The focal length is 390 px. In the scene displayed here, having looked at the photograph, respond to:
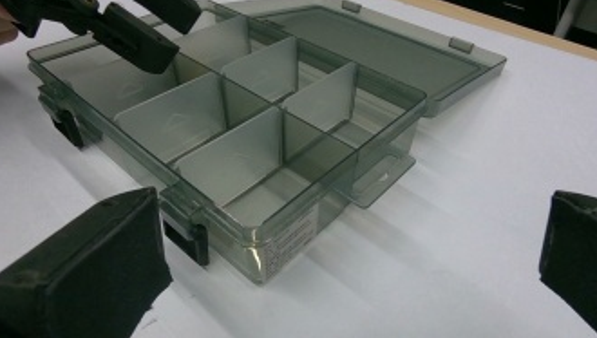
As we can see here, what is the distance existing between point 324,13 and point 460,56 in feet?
0.465

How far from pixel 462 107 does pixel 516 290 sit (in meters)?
0.145

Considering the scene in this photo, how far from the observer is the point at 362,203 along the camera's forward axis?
0.160 m

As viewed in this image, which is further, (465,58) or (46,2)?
(465,58)

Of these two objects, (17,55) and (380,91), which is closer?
(380,91)

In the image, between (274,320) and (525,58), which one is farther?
(525,58)

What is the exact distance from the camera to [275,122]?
0.200 m

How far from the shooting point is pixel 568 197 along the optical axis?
7.8cm

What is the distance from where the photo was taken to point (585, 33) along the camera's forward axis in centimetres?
142.7

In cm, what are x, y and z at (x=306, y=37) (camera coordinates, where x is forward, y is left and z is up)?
(35.0, -0.8, 11.7)

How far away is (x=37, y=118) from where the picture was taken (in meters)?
0.258

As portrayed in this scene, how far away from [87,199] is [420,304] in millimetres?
172

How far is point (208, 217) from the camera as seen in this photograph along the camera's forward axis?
0.496 feet

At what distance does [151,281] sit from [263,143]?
4.96 inches

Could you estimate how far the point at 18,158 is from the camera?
0.754 feet

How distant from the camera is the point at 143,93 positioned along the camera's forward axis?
25.0 cm

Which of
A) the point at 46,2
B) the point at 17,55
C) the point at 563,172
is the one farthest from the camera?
the point at 17,55

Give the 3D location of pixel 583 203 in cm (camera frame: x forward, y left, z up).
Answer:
(7.6, -5.8, -0.7)

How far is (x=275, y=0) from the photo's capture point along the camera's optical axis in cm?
41.7

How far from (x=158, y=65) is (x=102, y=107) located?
0.042m

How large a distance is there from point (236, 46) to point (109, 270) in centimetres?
24.1

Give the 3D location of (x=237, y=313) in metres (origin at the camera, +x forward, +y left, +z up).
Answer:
(0.162, 0.025, -0.060)

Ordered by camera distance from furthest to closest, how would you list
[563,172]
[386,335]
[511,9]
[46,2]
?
[511,9]
[563,172]
[46,2]
[386,335]
